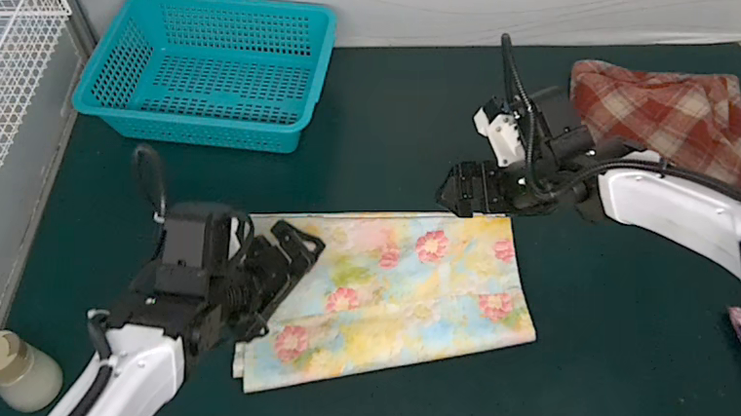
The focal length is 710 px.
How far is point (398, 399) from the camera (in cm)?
87.0
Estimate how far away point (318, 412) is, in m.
0.859
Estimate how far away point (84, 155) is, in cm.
109.5
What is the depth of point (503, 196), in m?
0.854
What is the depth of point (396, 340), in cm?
88.0
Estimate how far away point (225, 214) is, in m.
0.695
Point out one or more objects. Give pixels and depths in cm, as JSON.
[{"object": "teal plastic basket", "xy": [203, 71], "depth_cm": 120.5}]
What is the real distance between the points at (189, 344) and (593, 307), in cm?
52.8
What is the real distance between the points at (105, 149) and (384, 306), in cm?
51.0
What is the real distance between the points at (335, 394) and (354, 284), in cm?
13.7
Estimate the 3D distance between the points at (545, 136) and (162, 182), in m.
0.391
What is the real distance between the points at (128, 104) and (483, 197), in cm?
62.6
